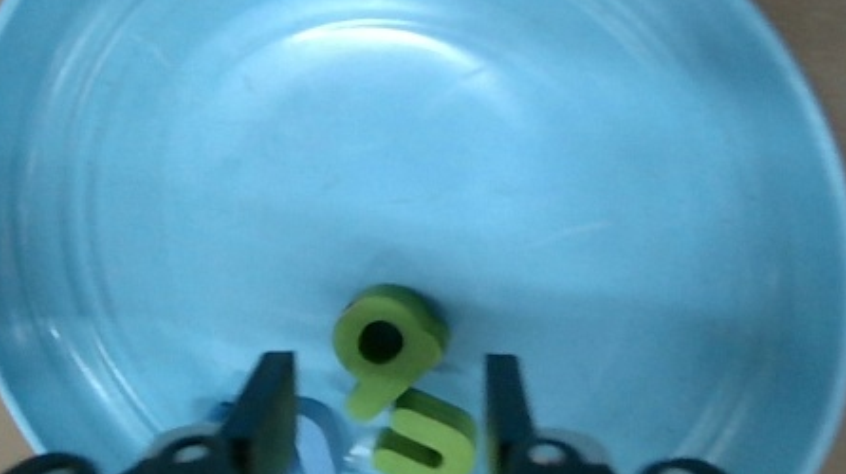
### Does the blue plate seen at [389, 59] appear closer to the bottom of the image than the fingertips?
Nope.

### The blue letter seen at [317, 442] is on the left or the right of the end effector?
Left.

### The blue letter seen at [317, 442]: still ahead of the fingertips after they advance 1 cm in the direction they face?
Yep.

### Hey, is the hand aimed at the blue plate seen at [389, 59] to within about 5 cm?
Nope.

